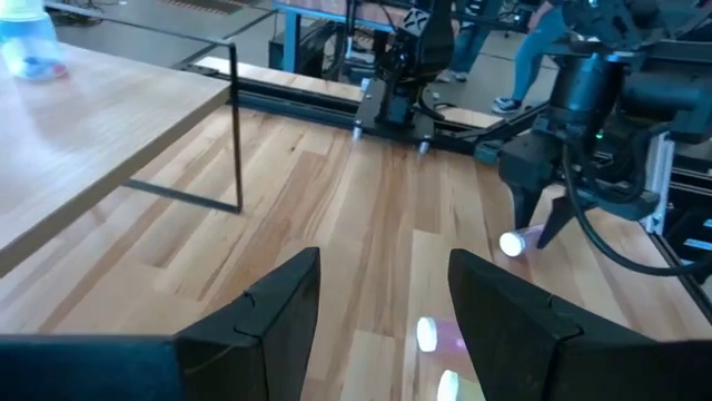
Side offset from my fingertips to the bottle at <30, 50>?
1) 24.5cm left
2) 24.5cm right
1)
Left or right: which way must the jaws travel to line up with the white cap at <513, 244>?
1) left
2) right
2)
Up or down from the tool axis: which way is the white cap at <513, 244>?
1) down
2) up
1)
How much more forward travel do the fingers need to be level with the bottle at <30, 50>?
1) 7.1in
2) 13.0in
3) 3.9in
1)
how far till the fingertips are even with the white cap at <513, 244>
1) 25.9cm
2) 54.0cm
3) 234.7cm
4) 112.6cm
1)
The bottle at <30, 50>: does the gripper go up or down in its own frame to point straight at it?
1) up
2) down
1)
